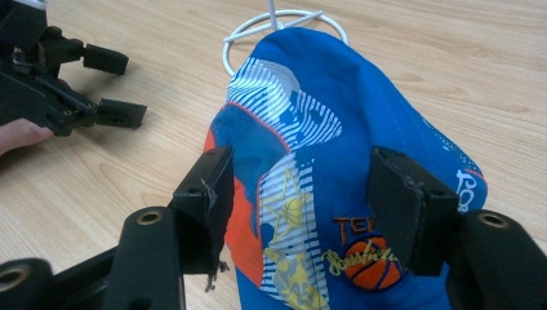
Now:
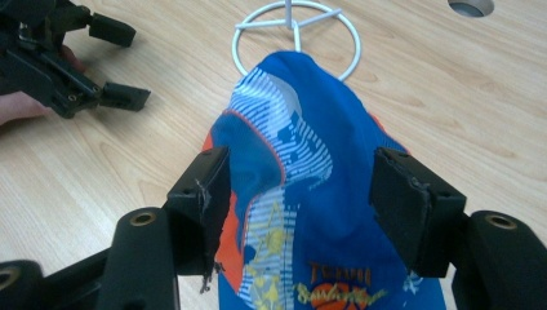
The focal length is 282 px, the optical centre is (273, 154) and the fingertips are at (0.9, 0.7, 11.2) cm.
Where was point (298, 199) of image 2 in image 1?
[311, 156]
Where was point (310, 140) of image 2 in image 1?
[313, 110]
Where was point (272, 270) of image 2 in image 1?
[296, 247]
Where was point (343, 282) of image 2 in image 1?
[378, 235]
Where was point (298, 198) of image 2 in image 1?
[311, 154]
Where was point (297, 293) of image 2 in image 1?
[328, 264]
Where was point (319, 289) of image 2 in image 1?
[352, 253]
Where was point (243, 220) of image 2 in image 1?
[254, 201]
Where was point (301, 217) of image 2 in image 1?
[317, 174]
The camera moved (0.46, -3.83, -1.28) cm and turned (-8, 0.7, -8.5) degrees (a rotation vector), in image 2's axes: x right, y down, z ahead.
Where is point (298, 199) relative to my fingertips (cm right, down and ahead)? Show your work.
Match in image 1: (311, 156)
Lens distortion: small
With the camera's turn undone = (311, 156) rotated by (8, -0.7, 8.5) degrees = (310, 122)
Disparity in y = 122 - 199 = -77 px
Pixels from centre = 122 - 154 = -32 px
Depth = (focal length * move down - pixels from centre * move ahead) / disparity = (282 * (-3.83) - (-32) * (-1.28)) / (-77) = (-1080.06 - 40.96) / (-77) = -1121.02 / (-77) = 14.6 cm
Right of the camera = (x - centre x) * depth / focal length = (298 - 273) * 14.6 / 282 = 1.3 cm
Down from the camera = (y - centre y) * depth / focal length = (199 - 154) * 14.6 / 282 = 2.3 cm
From the fingertips = (right, down, depth) - fingertips = (1.3, 2.3, 14.6) - (0.9, 0.7, 11.2) = (0.4, 1.6, 3.4) cm
Between the fingers? no
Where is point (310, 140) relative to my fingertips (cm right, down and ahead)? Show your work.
Match in image 1: (313, 110)
Lens distortion: small
With the camera's turn undone = (313, 110) rotated by (8, -0.7, 8.5) degrees = (320, 75)
Disparity in y = 75 - 140 = -65 px
Pixels from centre = 75 - 154 = -79 px
Depth = (focal length * move down - pixels from centre * move ahead) / disparity = (282 * (-3.83) - (-79) * (-1.28)) / (-65) = (-1080.06 - 101.12) / (-65) = -1181.18 / (-65) = 18.2 cm
Right of the camera = (x - centre x) * depth / focal length = (310 - 273) * 18.2 / 282 = 2.4 cm
Down from the camera = (y - centre y) * depth / focal length = (140 - 154) * 18.2 / 282 = -0.9 cm
From the fingertips = (right, down, depth) - fingertips = (2.4, -0.9, 18.2) - (0.9, 0.7, 11.2) = (1.5, -1.6, 7.0) cm
Between the fingers? no
